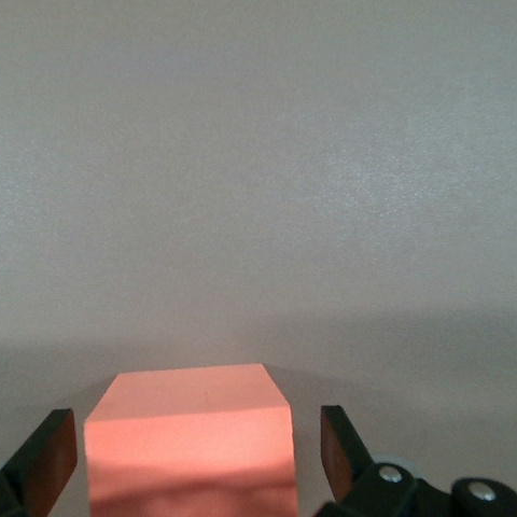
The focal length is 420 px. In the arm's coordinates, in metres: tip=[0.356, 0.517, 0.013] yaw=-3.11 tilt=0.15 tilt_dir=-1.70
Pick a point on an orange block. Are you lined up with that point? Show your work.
Orange block: at (190, 442)
Spot straight below the gripper: (200, 411)
Error right in the image ≈ -0.002 m
Error up in the image ≈ 0.006 m (measured in the arm's xy plane; from this camera angle, the point appears below the landing spot)
Image right, in the arm's axes = (cos(yaw), sin(yaw)) = (cos(-3.11), sin(-3.11)) = (-1.000, -0.032)
Image up, in the arm's axes = (-sin(yaw), cos(yaw)) = (0.032, -1.000)
Move = error right × image right + error up × image up = -0.002 × (-1.000, -0.032) + 0.006 × (0.032, -1.000) = (0.002, -0.006) m
Target = tip + move = (0.356, 0.517) + (0.002, -0.006) = (0.358, 0.511) m
Length of the move = √(0.002² + (-0.006)²) = 0.006 m
Lined up (within 0.02 m)? 0.006 < 0.02, so yes
